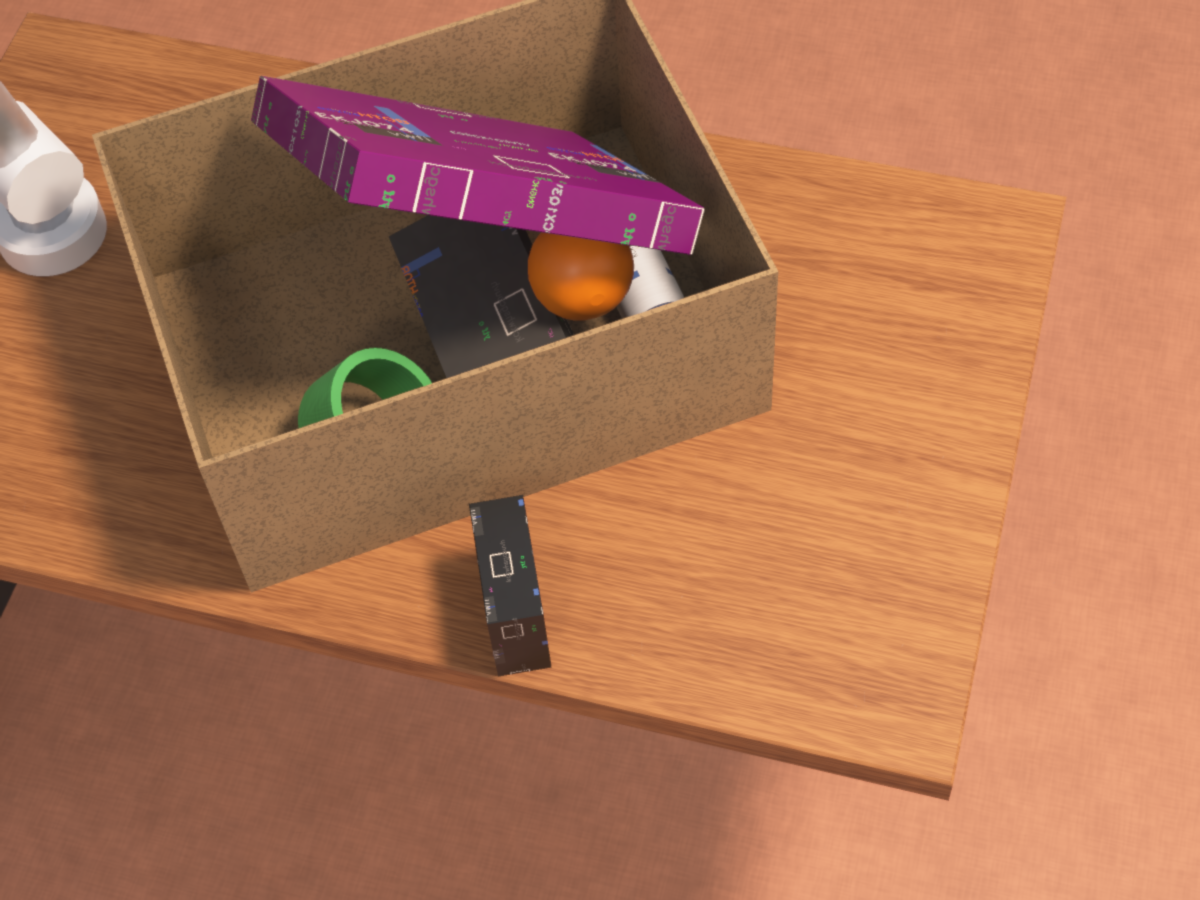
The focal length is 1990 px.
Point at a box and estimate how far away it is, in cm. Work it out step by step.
Pixel: (471, 167)
Edge pixels: (263, 131), (702, 210)
Size in the image = √((702 − 263)² + (210 − 131)²) = 446 px
True size ≈ 30.5 cm
Distance from the camera = focal length × true size / size in the image = 1990 × 30.5 / 446 = 136.1 cm
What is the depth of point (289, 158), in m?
1.51
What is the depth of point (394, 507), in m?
1.39
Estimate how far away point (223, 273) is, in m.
1.56
